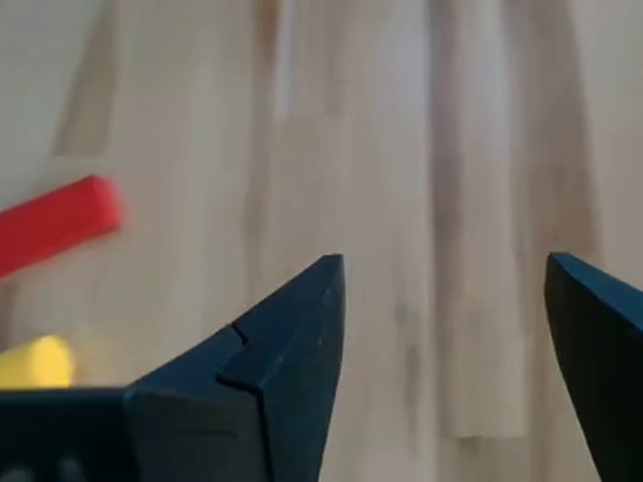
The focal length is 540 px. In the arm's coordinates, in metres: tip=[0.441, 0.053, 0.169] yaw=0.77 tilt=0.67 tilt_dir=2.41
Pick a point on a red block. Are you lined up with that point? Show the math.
Red block: at (72, 214)
Where the gripper would land if lowered straight down: (440, 321)
Gap right in the image ≈ -0.191 m
Gap up in the image ≈ 0.053 m
Image right, in the arm's axes = (cos(yaw), sin(yaw)) = (cos(0.77), sin(0.77)) = (0.718, 0.696)
Image up, in the arm's axes = (-sin(yaw), cos(yaw)) = (-0.696, 0.718)
Move = gap right * image right + gap up * image up = -0.191 * (0.718, 0.696) + 0.053 * (-0.696, 0.718) = (-0.174, -0.095) m
Target = tip + move = (0.441, 0.053) + (-0.174, -0.095) = (0.267, -0.042) m
Length of the move = sqrt((-0.174)^2 + (-0.095)^2) = 0.198 m
Lined up (within 0.02 m)? 0.198 >= 0.02, so no
